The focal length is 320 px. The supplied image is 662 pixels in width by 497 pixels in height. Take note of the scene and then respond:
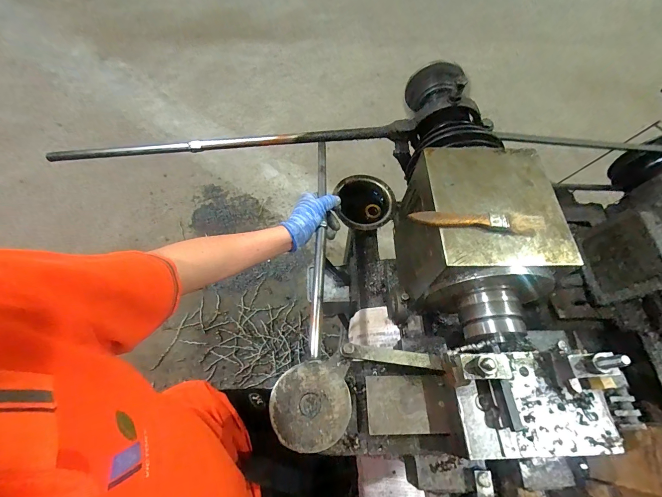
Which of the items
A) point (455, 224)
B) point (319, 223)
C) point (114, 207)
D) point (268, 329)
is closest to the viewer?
point (455, 224)

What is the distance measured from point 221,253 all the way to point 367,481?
414 millimetres

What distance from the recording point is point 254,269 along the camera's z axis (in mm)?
1403

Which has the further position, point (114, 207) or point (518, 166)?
point (114, 207)

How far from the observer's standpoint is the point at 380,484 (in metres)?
0.484

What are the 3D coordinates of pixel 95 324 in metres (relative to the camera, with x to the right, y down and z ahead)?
(-0.177, 0.057, 0.238)

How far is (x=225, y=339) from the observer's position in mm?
1274

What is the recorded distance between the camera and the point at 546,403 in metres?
0.377

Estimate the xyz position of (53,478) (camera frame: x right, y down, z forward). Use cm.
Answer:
(-12.3, 10.2, 14.1)

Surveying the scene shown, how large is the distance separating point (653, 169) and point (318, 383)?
25.56 inches

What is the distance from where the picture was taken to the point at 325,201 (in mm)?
537

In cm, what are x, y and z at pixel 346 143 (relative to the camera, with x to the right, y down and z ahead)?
(8.3, -57.0, 173.1)

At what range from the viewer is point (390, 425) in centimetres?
39.4

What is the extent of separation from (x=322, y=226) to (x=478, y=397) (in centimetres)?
32.7

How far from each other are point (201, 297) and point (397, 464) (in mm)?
1078

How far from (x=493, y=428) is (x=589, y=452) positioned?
105mm

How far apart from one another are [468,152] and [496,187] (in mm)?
62

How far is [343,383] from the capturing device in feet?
1.339

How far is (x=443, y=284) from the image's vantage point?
1.241 feet

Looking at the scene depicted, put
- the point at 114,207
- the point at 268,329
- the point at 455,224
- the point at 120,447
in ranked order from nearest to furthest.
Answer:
the point at 120,447
the point at 455,224
the point at 268,329
the point at 114,207

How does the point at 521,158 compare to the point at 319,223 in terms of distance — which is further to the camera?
the point at 319,223

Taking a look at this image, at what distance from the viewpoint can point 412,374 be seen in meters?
0.424

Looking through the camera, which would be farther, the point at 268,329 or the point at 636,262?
the point at 268,329
